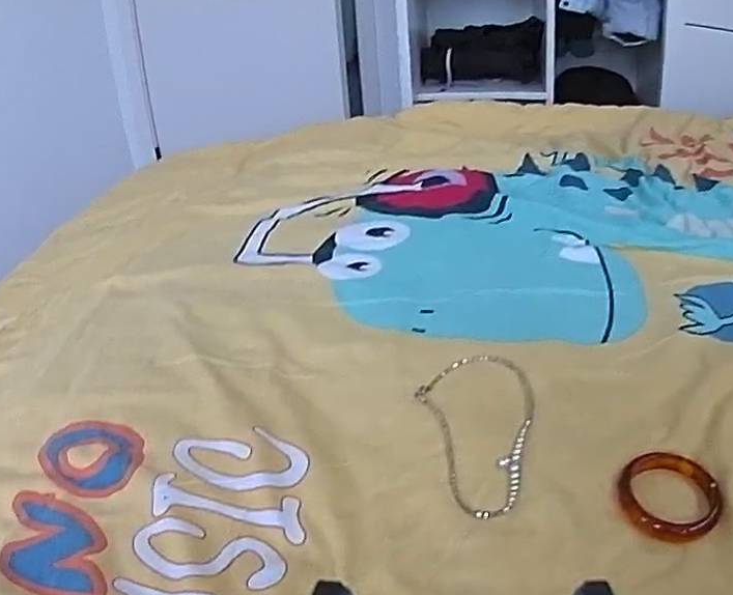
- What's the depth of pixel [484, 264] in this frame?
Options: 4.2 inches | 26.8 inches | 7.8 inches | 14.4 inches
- 26.8 inches
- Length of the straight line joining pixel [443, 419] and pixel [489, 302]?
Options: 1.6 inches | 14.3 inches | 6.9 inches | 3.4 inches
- 6.9 inches
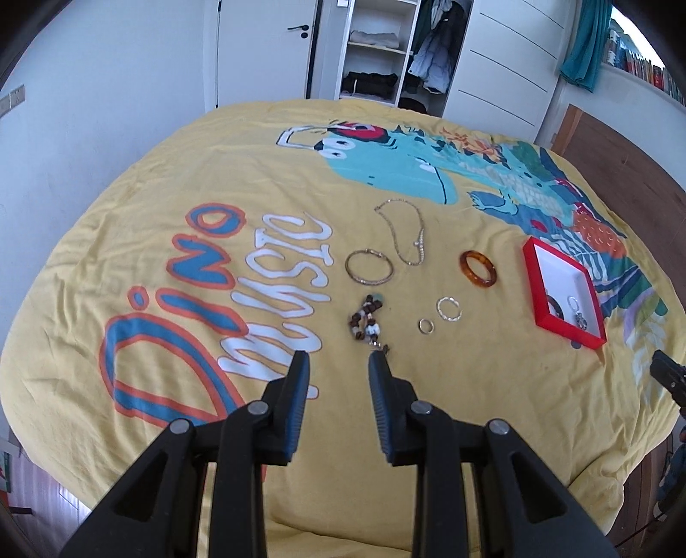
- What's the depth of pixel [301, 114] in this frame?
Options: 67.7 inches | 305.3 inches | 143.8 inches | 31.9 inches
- 31.9 inches
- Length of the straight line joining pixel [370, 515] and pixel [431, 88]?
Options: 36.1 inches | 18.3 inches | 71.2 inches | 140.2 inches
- 71.2 inches
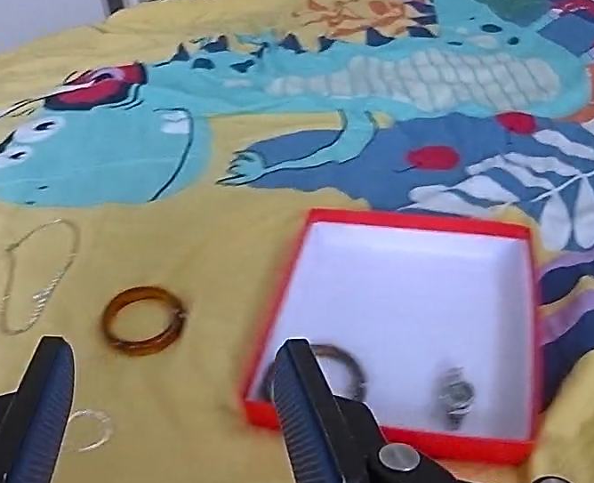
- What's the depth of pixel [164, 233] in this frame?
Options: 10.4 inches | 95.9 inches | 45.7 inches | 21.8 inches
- 21.8 inches
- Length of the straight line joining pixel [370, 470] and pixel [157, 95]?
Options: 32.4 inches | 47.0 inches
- 32.4 inches
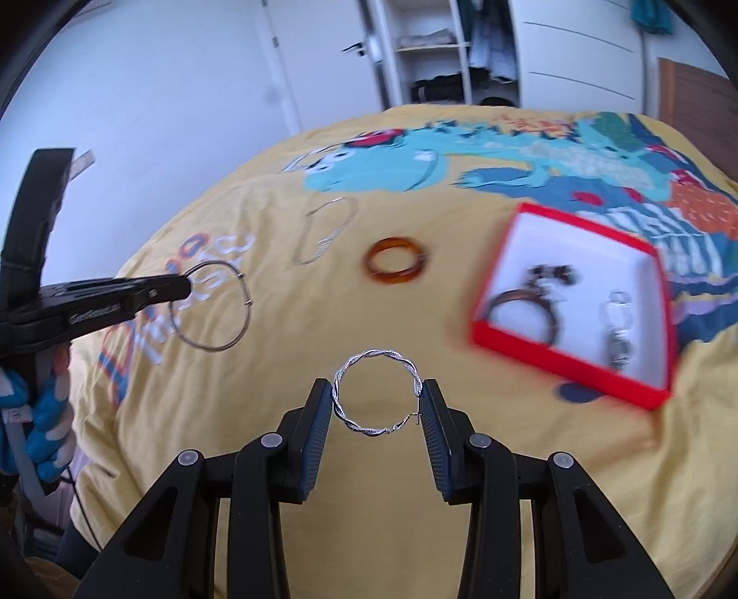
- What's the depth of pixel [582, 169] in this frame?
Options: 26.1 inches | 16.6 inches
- 16.6 inches
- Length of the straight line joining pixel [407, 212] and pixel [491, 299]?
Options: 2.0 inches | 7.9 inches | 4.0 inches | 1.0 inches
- 7.9 inches
